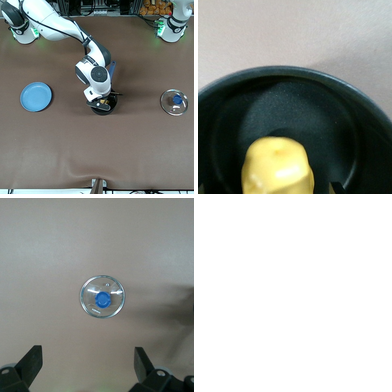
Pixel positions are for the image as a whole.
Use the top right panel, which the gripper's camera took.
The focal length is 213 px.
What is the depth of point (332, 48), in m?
0.200
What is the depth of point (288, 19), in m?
0.198
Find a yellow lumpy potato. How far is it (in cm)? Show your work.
Pixel: (277, 192)
Edge pixels: (241, 188), (314, 188)
Apparent size = 314 - 241 = 73 px
Actual size ~ 6.3 cm
Depth = focal length * actual size / apparent size = 213 * 6.3 / 73 = 18.4 cm
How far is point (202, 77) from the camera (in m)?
0.212
